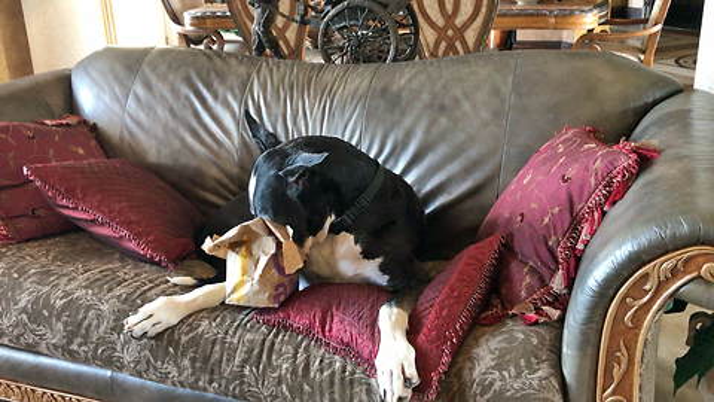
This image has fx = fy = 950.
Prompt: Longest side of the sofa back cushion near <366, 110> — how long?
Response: roughly 1.87 meters

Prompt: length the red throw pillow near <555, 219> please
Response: roughly 0.55 meters

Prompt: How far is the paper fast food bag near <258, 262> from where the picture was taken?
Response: roughly 2.41 meters

